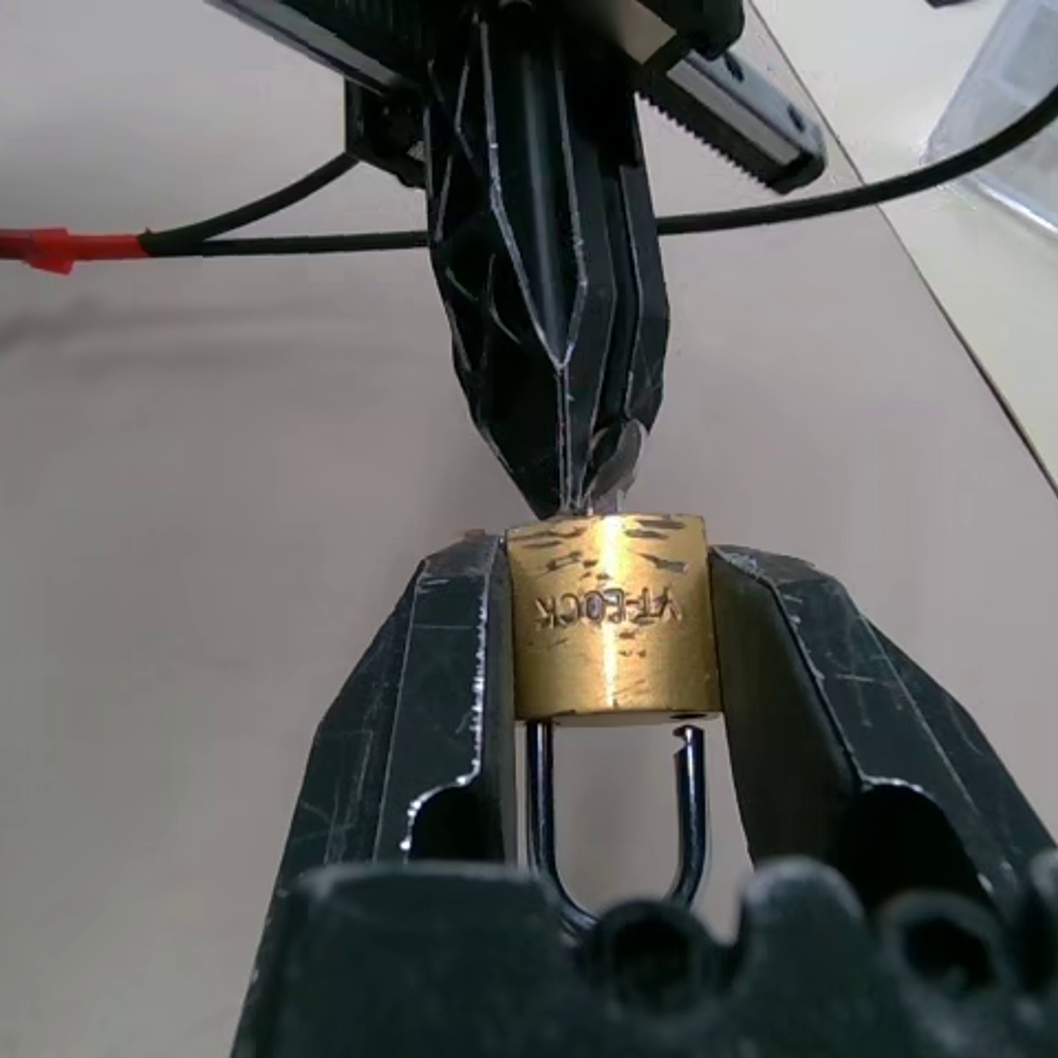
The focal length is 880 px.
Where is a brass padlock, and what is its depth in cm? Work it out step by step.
Location: (611, 596)
Edge pixels: (608, 516), (619, 721)
Size in the image = √((619 − 608)² + (721 − 516)²) = 205 px
True size ≈ 2.4 cm
Distance = focal length × true size / size in the image = 880 × 2.4 / 205 = 10.3 cm
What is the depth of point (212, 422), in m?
0.26
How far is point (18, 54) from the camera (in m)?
0.34
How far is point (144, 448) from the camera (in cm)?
25.4
